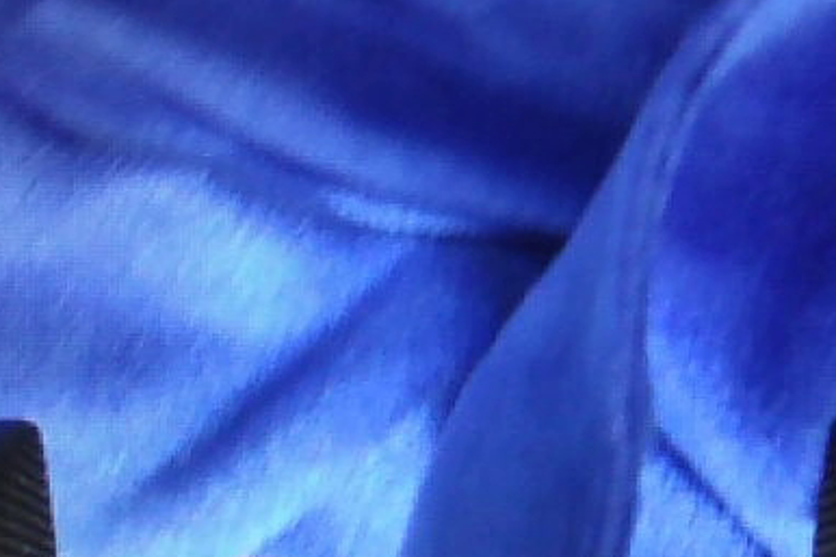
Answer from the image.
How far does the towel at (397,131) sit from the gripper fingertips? 48 mm
